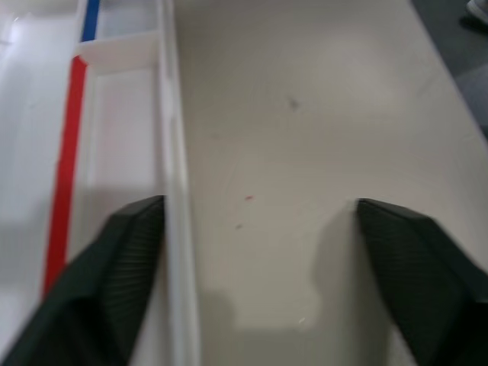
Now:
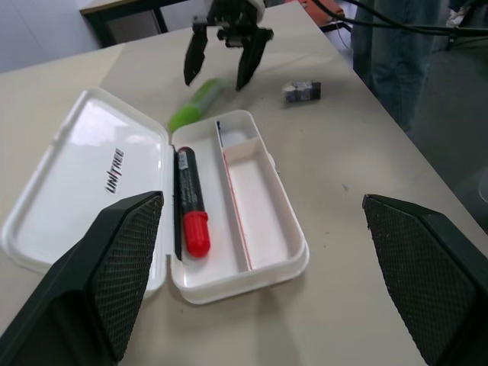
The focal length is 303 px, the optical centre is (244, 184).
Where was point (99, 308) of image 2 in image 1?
on the gripper
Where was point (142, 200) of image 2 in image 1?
on the gripper
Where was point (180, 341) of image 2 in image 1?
out of view
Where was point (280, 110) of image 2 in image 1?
out of view
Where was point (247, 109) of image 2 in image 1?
out of view
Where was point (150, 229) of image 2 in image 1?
on the gripper
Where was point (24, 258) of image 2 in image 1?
out of view
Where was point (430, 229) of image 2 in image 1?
on the gripper
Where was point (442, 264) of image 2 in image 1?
on the gripper
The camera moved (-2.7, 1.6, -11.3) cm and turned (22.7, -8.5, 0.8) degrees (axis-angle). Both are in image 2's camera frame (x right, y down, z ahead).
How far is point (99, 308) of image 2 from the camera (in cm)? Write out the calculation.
Same point in image 1: it moves with the camera, so can't triangulate
Depth by eye ≈ 5.9 cm
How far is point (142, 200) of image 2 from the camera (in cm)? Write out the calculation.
Same point in image 1: it moves with the camera, so can't triangulate
Depth by eye ≈ 8.7 cm
